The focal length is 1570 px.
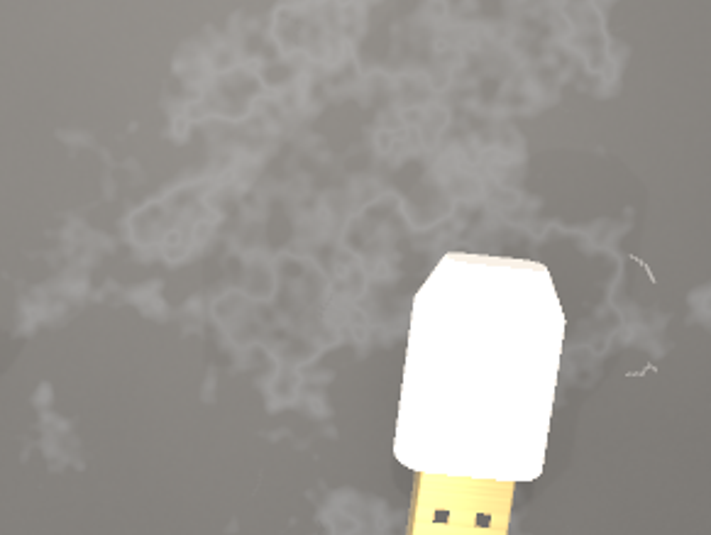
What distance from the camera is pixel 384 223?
0.647 ft

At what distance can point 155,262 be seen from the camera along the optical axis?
196 mm

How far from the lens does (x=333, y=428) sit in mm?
202

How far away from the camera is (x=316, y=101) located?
193mm

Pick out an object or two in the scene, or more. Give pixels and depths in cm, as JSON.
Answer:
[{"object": "plug", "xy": [475, 399], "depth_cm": 19.3}]

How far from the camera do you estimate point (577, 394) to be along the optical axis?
0.204 m

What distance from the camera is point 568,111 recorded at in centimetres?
19.6

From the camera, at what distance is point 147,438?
0.658 feet
